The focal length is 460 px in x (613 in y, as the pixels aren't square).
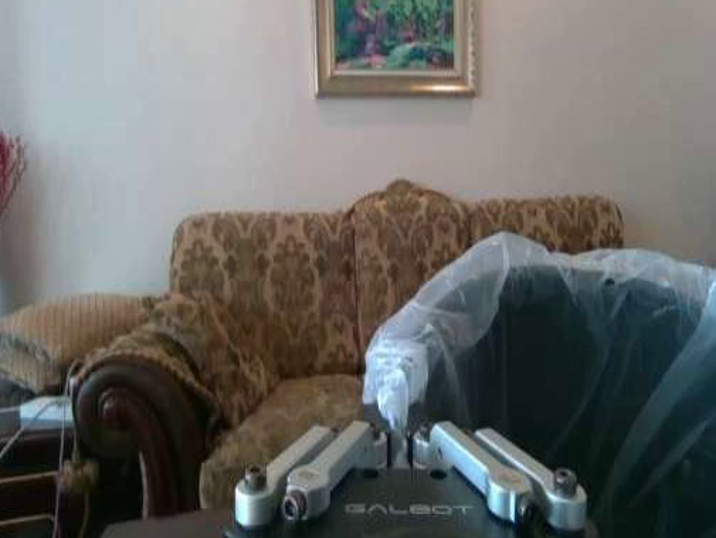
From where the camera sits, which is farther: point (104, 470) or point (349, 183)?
point (349, 183)

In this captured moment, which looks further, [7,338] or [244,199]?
[244,199]

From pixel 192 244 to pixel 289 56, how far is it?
2.723 feet

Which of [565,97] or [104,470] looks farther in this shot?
[565,97]

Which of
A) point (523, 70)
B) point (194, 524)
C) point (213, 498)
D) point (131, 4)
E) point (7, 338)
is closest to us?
point (194, 524)

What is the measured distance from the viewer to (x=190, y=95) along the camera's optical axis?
6.993 ft

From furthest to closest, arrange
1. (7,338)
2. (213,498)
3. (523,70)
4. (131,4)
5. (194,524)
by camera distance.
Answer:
(523,70)
(131,4)
(7,338)
(213,498)
(194,524)

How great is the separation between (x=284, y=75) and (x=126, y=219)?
0.870 meters

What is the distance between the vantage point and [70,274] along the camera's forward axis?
208.1cm

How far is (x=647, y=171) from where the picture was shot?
2489mm

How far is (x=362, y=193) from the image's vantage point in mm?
2270

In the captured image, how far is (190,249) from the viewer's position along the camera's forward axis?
73.24 inches

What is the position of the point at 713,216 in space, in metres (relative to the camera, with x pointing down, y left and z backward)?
(-0.224, -2.026, -2.555)

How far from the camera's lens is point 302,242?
1933 millimetres

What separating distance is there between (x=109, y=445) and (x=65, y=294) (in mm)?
1058

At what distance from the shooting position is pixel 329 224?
6.491ft

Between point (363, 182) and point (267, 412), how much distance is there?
3.552ft

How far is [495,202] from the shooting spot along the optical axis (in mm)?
2112

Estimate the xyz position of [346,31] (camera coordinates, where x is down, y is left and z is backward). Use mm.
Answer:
(-856, 54, -2215)

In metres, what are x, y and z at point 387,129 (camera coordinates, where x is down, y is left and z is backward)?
(-0.517, -0.148, -2.279)

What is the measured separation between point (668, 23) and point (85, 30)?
2959 millimetres

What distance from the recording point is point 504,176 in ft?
7.797

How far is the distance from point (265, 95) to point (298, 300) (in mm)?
785
